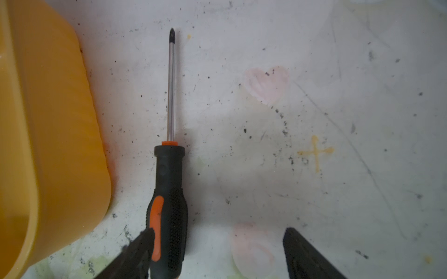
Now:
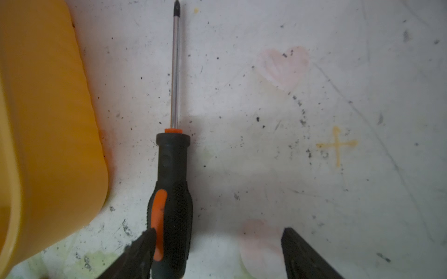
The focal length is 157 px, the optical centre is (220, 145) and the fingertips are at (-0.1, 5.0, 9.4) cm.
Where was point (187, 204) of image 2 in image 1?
[182, 209]
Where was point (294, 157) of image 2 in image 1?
[278, 164]
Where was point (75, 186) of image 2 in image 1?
[82, 194]
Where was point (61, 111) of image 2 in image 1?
[70, 128]
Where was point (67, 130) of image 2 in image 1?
[76, 144]
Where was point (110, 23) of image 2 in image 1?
[114, 48]
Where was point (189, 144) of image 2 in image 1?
[184, 155]
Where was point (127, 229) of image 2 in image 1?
[129, 234]
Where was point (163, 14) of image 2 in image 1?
[160, 39]
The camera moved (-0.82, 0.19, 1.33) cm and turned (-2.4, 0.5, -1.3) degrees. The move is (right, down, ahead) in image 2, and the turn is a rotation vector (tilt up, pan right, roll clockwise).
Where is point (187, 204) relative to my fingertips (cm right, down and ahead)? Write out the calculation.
In image 1: (182, 209)
Lens distortion: small
Corrected for the turn = (182, 209) rotated by (2.4, -0.5, 1.3) degrees = (180, 201)
Disparity in x = 180 − 187 = -7 px, too small to triangulate
Depth by eye ≈ 10.7 cm
Right of the camera ≈ -2.2 cm
Down from the camera ≈ 3.8 cm
Offset = (right, down, depth) − fingertips = (-2.2, 3.8, 10.7) − (-0.1, 5.0, 9.4) = (-2.1, -1.2, 1.3) cm
Is that point where the fingertips would close? no
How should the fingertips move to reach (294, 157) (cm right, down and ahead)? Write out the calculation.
In image 1: (278, 164)
Lens distortion: small
Corrected for the turn = (278, 164) rotated by (2.4, -0.5, 1.3) degrees = (276, 159)
Disparity in x = 276 − 294 = -18 px
Pixels from centre = 276 − 220 = 56 px
Depth = (focal length × move right − pixels from centre × move ahead) ÷ disparity = (157 × (-0.82) − 56 × 1.33) ÷ (-18) = (-128.74 − 74.48) ÷ (-18) = -203.22 ÷ (-18) = 11.3 cm
Right of the camera = (x − centre x) × depth ÷ focal length = (294 − 220) × 11.3 ÷ 157 = 5.3 cm
Down from the camera = (y − centre y) × depth ÷ focal length = (157 − 145) × 11.3 ÷ 157 = 0.9 cm
Offset = (right, down, depth) − fingertips = (5.3, 0.9, 11.3) − (-0.1, 5.0, 9.4) = (5.4, -4.1, 1.9) cm
Is that point where the fingertips would close? no
